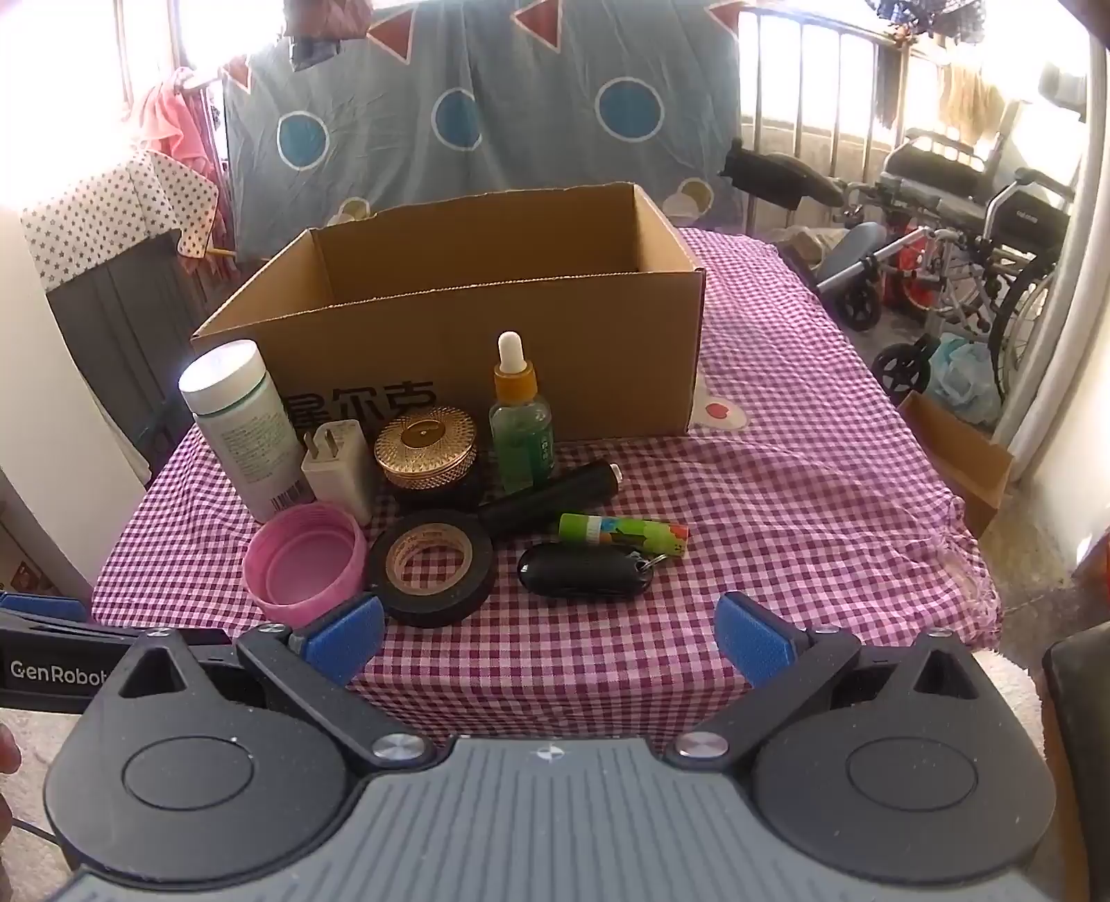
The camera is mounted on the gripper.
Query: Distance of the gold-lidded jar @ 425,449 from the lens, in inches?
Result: Its depth is about 10.4 inches.
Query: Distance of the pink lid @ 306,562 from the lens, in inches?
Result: Its depth is about 10.4 inches.
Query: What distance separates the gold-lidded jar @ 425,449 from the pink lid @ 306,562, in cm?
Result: Somewhere around 9.4 centimetres.
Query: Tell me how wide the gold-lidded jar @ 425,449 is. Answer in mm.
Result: Close to 54 millimetres.
